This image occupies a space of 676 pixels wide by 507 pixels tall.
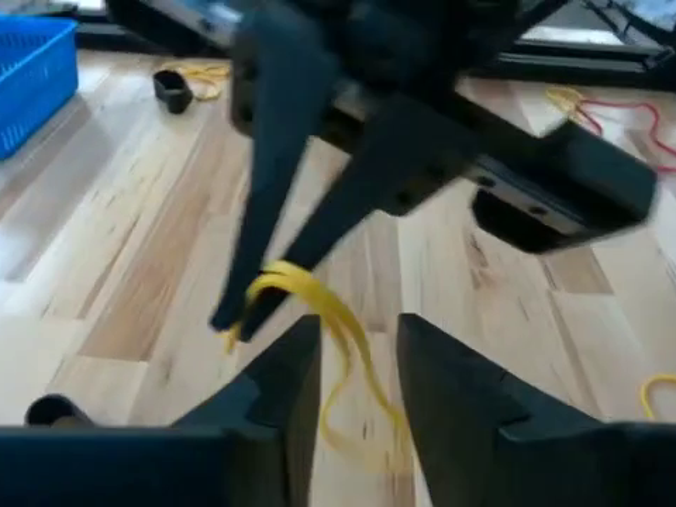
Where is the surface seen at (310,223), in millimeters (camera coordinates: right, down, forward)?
(-7, -8, 122)

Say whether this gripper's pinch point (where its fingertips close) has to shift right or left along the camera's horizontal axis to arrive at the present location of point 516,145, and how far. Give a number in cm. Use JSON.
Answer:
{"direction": "right", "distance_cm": 4.6}

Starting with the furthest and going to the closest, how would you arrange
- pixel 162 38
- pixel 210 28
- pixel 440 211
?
pixel 440 211
pixel 162 38
pixel 210 28

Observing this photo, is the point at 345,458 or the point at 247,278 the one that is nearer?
the point at 247,278

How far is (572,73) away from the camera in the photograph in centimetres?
49.0

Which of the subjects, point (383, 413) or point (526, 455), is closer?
point (526, 455)

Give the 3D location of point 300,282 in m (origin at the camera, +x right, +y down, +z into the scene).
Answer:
(-0.010, 0.007, 0.118)

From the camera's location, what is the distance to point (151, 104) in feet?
1.36

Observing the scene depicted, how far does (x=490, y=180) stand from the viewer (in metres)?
0.15

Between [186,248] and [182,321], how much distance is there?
0.191 ft

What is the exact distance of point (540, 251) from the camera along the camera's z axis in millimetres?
176

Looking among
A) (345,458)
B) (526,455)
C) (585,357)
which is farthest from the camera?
(585,357)

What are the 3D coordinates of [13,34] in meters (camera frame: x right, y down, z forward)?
(-0.298, -0.201, 0.405)

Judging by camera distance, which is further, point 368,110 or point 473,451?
point 368,110

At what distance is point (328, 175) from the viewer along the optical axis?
35.5 centimetres

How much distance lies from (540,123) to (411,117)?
1.202ft

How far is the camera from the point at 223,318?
0.12 m

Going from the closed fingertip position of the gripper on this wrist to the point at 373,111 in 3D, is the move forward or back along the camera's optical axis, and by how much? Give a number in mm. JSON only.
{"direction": "forward", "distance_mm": 29}

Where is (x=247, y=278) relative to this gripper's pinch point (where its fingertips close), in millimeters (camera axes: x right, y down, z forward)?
(-30, -14, 8)

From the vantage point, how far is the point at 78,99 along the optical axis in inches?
16.32

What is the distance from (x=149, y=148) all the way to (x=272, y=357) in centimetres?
33.4

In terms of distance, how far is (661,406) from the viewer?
0.23 meters

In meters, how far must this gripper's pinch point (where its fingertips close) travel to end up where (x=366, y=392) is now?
0.13

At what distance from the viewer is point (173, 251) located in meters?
0.28

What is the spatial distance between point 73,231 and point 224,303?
0.23 meters

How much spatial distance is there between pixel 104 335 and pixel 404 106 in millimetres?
202

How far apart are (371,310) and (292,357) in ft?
0.60
